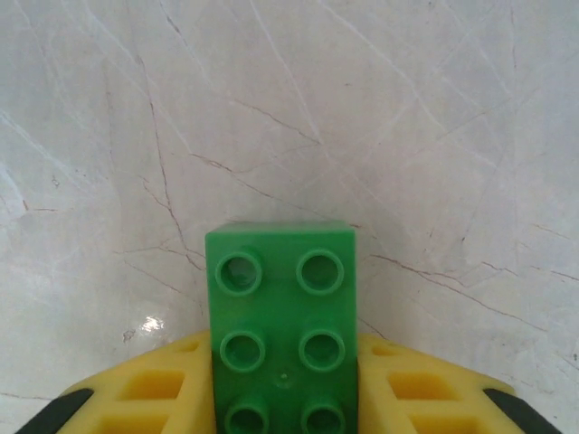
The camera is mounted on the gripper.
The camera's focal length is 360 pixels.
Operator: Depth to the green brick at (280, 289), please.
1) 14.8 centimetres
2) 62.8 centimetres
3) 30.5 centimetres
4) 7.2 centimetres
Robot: 4
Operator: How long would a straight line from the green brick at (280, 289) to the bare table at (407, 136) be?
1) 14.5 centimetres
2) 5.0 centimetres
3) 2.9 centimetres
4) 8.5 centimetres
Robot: 2
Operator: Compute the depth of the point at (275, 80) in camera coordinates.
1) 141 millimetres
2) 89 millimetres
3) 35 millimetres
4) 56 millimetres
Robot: 2
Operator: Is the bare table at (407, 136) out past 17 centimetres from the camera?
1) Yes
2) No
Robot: 2
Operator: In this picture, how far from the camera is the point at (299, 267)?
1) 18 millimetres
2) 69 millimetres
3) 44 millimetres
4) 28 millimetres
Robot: 2
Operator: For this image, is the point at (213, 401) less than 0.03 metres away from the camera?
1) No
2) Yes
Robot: 1
